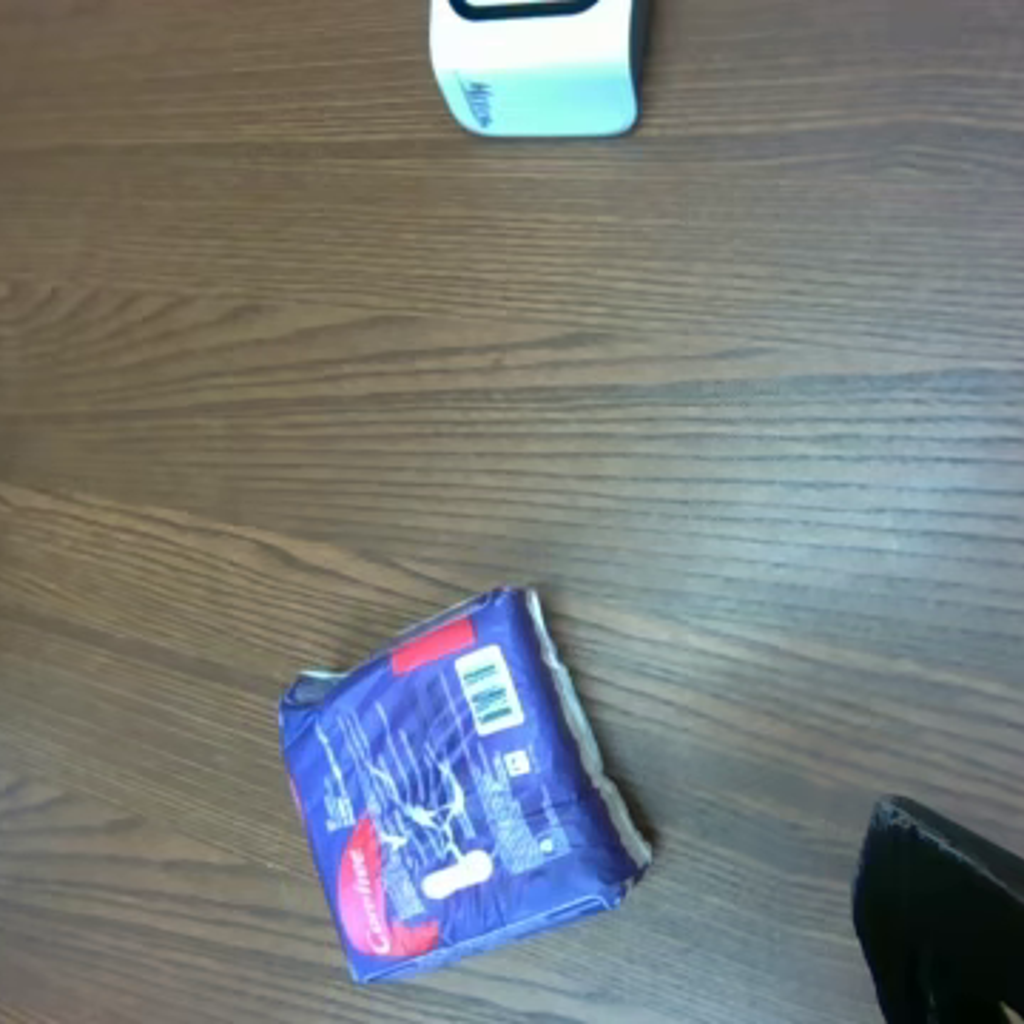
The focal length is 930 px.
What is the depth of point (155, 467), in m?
0.514
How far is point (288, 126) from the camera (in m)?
0.505
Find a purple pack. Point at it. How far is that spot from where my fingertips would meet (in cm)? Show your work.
Where the fingertips would meet: pixel (404, 846), depth ≈ 9.5 cm
Purple pack: pixel (476, 840), depth ≈ 35.7 cm
Ahead = object depth - fingertip depth = 35.7 - 9.5 = 26.2 cm
Right of the fingertips ≈ 2.7 cm
Down from the fingertips ≈ 9.4 cm
Straight-line distance = √(ahead² + right² + down²) = √(26.2² + 2.7² + 9.4²) = 28.0 cm
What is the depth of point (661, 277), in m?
0.415
